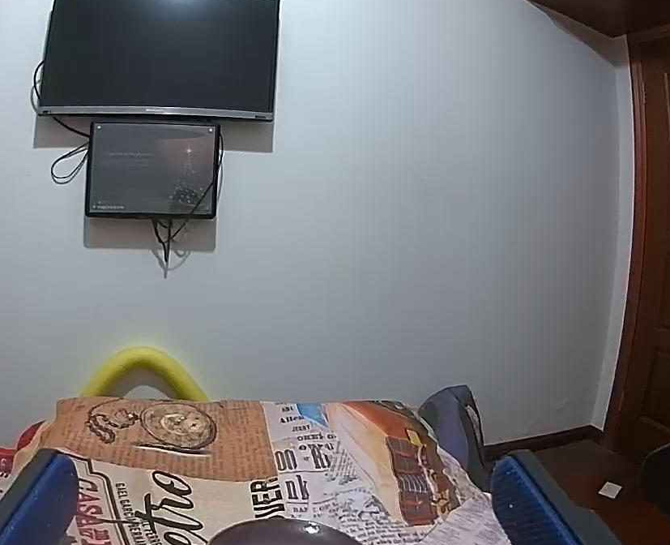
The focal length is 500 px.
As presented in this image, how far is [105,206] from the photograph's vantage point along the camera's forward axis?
1333 mm

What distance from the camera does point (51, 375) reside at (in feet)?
4.53

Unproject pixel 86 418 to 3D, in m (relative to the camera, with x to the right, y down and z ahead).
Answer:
(-0.401, 0.233, 0.711)

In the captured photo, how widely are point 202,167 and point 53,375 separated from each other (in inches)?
31.92

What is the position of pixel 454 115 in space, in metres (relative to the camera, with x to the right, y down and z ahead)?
(0.458, -0.593, 1.786)

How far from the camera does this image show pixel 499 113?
1.86 m

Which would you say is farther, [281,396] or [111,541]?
[281,396]

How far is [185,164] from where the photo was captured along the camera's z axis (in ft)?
4.60

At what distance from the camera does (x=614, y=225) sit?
84.84 inches

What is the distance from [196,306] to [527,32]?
1.77 m

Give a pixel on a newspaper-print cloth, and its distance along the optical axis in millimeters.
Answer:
(155, 518), 541 millimeters

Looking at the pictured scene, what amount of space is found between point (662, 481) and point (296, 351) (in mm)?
1575

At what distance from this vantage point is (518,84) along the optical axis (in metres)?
1.88

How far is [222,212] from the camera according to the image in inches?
60.33

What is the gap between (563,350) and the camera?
2106 mm

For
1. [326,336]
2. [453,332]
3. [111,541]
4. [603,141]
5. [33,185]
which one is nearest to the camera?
[111,541]

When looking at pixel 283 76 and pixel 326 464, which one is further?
pixel 283 76

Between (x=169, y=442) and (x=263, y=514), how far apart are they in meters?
0.21
